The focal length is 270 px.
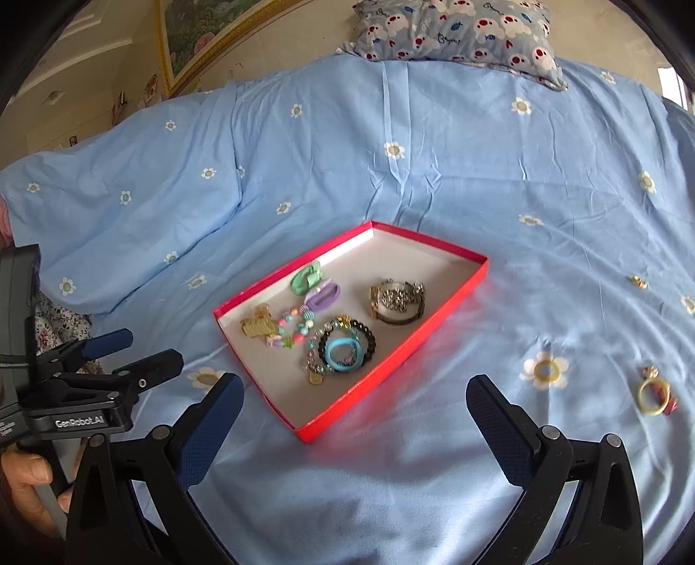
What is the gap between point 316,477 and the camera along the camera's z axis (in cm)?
15.0

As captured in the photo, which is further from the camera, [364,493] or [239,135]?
[239,135]

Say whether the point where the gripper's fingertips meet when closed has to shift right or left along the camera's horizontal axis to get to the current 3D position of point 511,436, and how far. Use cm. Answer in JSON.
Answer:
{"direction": "right", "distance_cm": 4.9}

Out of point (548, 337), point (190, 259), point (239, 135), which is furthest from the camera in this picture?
point (239, 135)

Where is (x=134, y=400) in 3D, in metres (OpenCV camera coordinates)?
(-0.115, 0.054, 0.097)

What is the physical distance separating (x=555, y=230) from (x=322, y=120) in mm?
585

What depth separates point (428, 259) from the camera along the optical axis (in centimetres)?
35.6

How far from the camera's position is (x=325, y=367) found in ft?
0.798

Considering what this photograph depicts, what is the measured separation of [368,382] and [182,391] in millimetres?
182

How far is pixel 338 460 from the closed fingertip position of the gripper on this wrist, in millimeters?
84

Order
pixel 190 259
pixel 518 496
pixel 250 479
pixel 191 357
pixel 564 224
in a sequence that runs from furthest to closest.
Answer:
pixel 190 259 → pixel 564 224 → pixel 191 357 → pixel 250 479 → pixel 518 496

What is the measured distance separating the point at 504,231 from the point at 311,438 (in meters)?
0.383

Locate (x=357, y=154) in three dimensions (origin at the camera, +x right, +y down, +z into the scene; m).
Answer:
(0.010, -0.336, 0.561)

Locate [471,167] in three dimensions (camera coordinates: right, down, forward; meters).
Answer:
(0.245, -0.269, 0.468)

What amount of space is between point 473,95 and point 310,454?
0.682m

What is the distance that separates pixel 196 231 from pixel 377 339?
0.673 m

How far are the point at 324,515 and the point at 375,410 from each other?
9.1 centimetres

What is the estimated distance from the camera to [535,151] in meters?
0.391

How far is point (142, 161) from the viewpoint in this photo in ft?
1.901

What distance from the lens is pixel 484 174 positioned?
1.494 ft

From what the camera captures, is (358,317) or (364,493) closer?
(364,493)

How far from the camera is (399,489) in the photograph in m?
0.132

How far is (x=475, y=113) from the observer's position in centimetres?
43.5

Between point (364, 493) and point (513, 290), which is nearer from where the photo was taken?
point (364, 493)

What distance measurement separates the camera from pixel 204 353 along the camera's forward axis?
0.900ft

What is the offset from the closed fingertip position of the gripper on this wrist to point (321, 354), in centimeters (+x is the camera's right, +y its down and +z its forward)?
(-3.2, 1.8, 12.3)

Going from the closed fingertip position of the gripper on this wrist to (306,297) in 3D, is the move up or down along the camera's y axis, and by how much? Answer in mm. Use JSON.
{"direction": "up", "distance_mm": 37}
